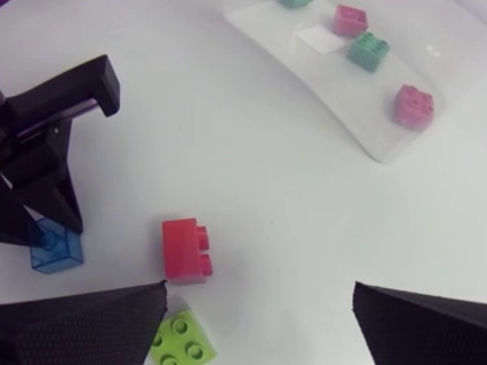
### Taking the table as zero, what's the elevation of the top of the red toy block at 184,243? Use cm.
3.1 cm

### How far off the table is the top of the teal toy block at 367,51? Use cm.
2.7 cm

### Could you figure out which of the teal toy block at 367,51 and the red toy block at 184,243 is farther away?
the teal toy block

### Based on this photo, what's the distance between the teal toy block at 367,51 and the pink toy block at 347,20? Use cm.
4.8 cm

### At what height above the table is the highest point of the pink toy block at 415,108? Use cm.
2.3 cm

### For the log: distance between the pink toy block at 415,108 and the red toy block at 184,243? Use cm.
21.0 cm

